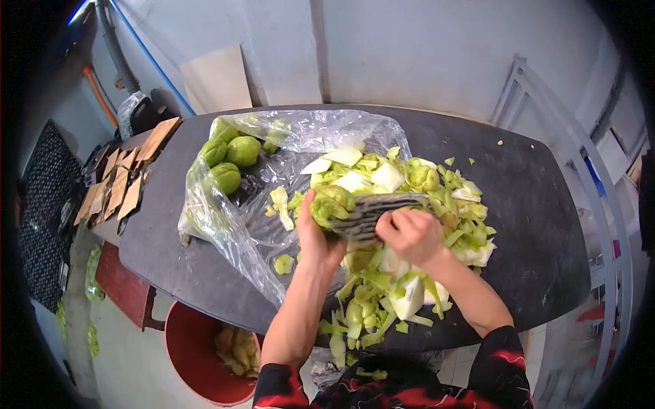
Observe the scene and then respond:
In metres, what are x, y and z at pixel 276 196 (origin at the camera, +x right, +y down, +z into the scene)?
(-0.151, -0.017, 0.517)

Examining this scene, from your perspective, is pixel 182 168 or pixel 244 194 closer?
pixel 244 194

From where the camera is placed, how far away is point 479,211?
44.0 cm

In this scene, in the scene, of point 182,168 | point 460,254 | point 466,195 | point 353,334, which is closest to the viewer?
point 353,334

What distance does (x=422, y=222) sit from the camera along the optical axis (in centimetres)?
28.8

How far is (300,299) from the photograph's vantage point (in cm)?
29.6

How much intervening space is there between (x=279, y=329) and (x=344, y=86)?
1.506 meters

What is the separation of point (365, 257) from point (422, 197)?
0.158 meters

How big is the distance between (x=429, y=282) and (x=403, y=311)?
0.084m

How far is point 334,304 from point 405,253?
0.194 m

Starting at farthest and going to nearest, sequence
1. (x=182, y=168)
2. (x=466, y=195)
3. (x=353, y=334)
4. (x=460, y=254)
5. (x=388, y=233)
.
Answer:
(x=182, y=168) → (x=466, y=195) → (x=460, y=254) → (x=353, y=334) → (x=388, y=233)

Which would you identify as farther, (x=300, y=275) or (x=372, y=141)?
(x=372, y=141)

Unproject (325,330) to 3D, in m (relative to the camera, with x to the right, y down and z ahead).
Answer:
(-0.020, 0.244, 0.345)

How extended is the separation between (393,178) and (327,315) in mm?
314

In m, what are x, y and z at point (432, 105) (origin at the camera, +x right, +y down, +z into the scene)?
(0.708, -0.718, 1.306)

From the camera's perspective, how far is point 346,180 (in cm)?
47.5

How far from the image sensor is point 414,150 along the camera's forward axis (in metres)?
0.590

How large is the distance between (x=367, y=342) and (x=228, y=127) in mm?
634

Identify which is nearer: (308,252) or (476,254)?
(308,252)

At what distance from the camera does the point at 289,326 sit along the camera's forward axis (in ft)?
0.950

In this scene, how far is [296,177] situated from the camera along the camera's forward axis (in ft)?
1.817

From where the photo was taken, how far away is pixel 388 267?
1.222 ft

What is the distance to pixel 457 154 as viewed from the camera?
0.564 m
